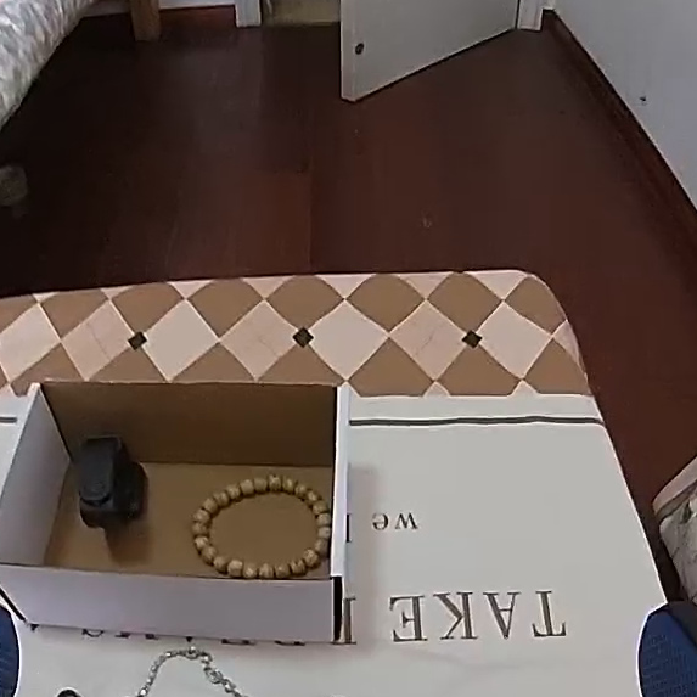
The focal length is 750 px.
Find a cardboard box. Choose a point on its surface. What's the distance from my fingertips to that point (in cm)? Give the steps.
Where the fingertips would meet: pixel (333, 597), depth ≈ 12.9 cm
Cardboard box: pixel (234, 423), depth ≈ 43.4 cm
Ahead = object depth - fingertip depth = 43.4 - 12.9 = 30.5 cm
Right of the fingertips ≈ -5.5 cm
Down from the fingertips ≈ -1.7 cm
Distance = √(ahead² + right² + down²) = √(30.5² + (-5.5)² + (-1.7)²) = 31.0 cm
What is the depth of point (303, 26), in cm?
211.0
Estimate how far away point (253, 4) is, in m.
2.061
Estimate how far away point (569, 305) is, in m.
1.243
